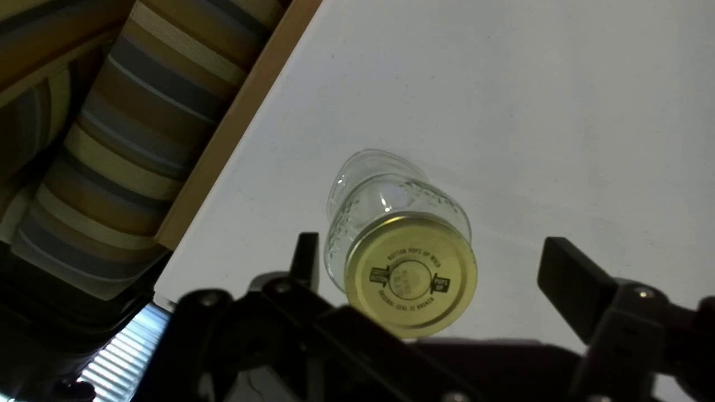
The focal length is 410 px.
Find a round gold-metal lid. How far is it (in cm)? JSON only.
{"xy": [410, 267], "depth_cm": 19.1}
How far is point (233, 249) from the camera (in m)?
0.385
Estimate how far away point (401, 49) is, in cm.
34.2
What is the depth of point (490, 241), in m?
0.392
